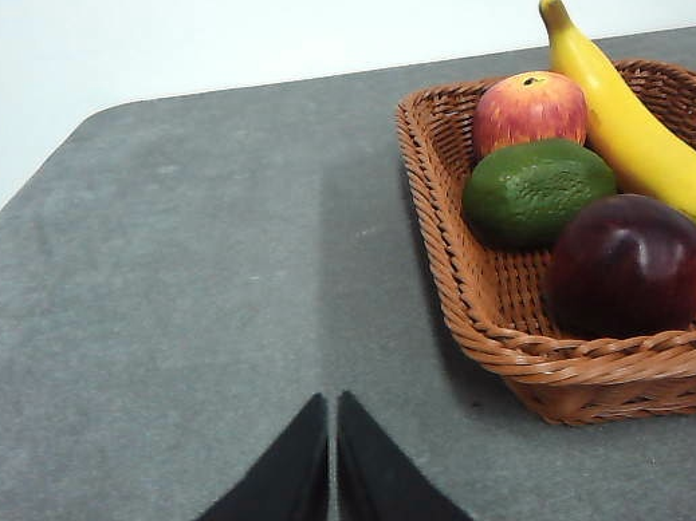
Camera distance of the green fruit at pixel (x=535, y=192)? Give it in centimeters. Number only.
31.5

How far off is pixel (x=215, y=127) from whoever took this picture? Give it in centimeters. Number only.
61.1

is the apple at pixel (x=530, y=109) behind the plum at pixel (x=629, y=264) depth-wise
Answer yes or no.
Yes.

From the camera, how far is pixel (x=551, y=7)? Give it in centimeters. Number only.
38.5

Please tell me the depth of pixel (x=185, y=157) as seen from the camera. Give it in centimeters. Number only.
54.8

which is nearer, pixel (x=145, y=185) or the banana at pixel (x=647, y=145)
banana at pixel (x=647, y=145)

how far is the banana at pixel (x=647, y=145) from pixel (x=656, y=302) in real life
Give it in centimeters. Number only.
14.1

